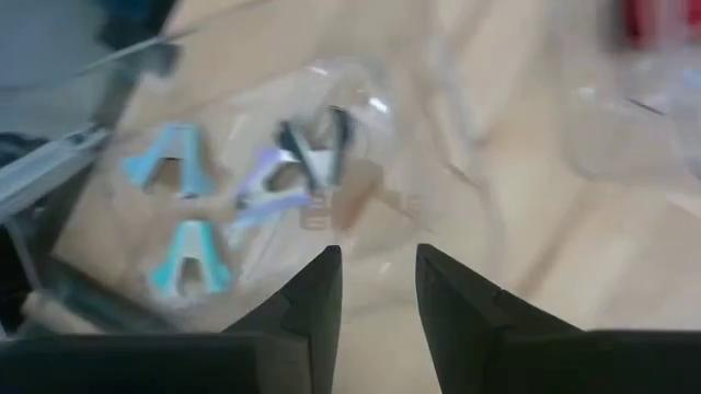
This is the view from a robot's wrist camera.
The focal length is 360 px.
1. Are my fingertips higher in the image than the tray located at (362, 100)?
no
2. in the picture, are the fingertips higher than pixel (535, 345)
yes
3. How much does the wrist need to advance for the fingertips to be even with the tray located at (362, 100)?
0.174 meters
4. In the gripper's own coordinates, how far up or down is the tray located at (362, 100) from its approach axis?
0.032 meters up
